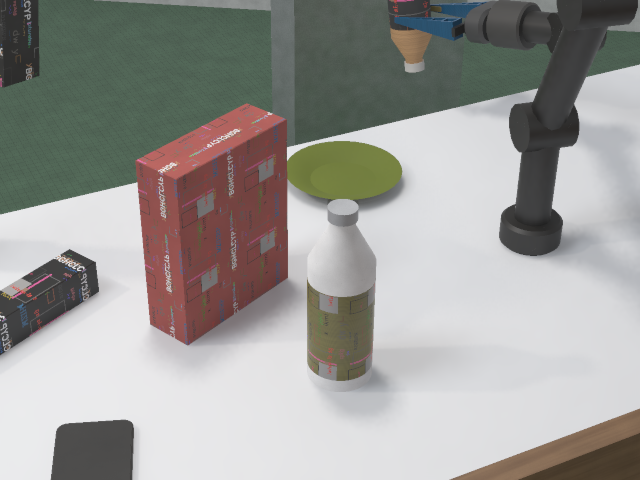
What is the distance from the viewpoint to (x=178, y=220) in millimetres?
1190

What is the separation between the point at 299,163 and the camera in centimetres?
158.5

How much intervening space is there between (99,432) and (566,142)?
24.28 inches

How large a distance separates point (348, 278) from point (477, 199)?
44.4cm

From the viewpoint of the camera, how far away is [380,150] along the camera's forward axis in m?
1.61

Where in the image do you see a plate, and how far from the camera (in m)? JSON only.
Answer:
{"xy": [343, 170], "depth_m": 1.589}

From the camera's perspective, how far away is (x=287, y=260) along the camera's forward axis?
137.1 centimetres

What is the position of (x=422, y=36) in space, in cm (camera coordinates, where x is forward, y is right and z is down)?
(175.0, 15.2, -30.1)

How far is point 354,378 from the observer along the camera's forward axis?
121.2 centimetres

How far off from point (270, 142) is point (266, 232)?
4.35 inches

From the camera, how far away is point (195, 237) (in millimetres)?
1220

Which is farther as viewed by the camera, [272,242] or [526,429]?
[272,242]

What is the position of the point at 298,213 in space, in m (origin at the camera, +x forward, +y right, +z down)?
(1.505, -0.027, -0.034)

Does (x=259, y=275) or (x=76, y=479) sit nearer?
(x=76, y=479)

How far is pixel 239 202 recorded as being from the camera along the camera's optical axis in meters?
1.26

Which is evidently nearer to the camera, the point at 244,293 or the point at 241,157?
the point at 241,157

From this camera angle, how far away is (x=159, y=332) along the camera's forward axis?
1298 mm

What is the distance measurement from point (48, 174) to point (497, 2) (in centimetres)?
201.5
